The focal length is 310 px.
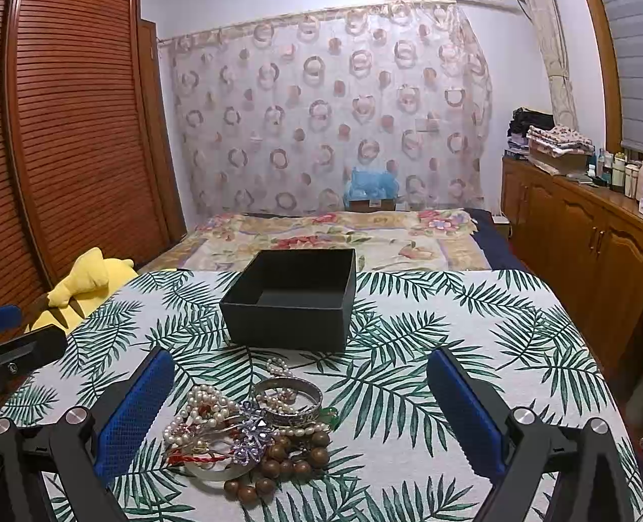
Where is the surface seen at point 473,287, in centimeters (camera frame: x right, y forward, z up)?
(20.6, 38.3, -3.5)

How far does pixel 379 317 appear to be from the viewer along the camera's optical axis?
0.353m

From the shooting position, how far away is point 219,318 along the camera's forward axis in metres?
0.377

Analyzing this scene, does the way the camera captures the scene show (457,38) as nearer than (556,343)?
No

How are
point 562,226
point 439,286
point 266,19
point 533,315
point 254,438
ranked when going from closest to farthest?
point 254,438
point 533,315
point 439,286
point 562,226
point 266,19

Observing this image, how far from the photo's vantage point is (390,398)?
0.248 metres

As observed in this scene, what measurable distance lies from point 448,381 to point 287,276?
1.104 ft

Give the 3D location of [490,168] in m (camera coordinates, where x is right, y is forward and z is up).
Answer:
(1.226, 1.941, 0.666)

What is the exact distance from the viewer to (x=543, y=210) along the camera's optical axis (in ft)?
4.627

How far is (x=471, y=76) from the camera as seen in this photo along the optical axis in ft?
5.452

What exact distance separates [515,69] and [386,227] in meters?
1.634

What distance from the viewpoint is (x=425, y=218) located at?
1.425 meters

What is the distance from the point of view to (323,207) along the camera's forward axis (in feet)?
7.384

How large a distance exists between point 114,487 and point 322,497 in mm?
172

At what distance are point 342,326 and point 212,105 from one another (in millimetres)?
2253

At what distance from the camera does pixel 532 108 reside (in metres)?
1.642

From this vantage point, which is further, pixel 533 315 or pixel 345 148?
pixel 345 148

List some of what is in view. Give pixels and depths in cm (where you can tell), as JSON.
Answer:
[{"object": "silver bangle", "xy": [293, 400]}, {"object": "purple flower brooch", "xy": [255, 433], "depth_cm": 20.1}]
